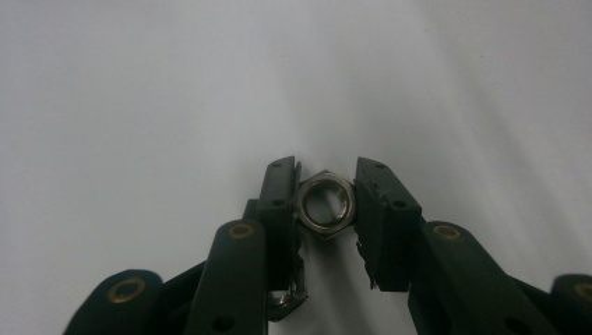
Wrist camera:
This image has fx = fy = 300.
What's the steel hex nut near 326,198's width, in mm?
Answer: Around 18 mm, I'd say.
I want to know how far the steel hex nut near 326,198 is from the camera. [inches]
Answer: Somewhere near 3.7 in.
